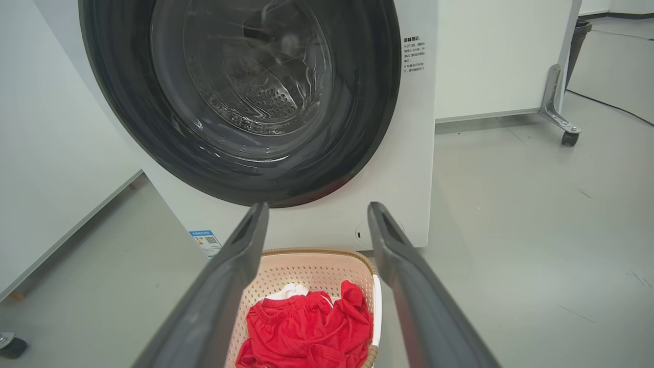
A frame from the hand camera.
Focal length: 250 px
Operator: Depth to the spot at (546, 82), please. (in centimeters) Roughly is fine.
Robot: ~98 centimeters
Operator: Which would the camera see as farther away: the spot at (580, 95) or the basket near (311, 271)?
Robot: The spot at (580, 95)
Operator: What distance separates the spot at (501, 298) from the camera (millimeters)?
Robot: ~517 millimeters
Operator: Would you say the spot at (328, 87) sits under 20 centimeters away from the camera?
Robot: No
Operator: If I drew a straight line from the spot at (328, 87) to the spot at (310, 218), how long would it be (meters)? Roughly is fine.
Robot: ~0.28 meters
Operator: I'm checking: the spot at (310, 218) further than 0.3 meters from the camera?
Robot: Yes
